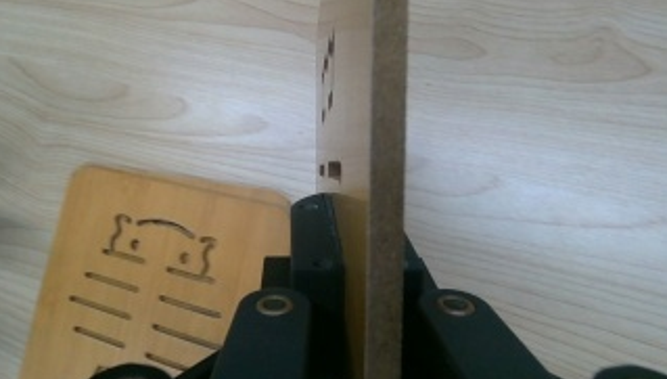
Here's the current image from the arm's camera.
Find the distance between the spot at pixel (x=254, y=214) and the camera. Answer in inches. 9 inches
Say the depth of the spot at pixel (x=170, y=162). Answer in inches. 10 inches
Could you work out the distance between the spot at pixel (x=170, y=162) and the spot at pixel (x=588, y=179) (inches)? 8 inches
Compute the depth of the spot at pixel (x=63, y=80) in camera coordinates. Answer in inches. 11 inches
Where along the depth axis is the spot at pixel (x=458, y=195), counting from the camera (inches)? 8 inches
